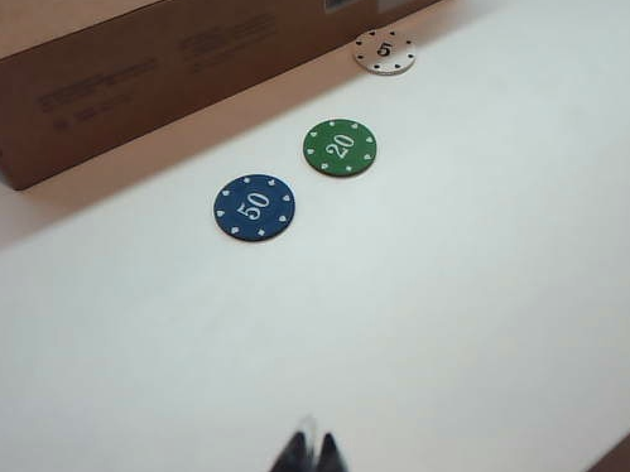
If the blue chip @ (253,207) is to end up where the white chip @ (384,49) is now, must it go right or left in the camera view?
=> Right
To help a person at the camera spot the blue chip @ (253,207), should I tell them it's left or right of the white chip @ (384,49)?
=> Left
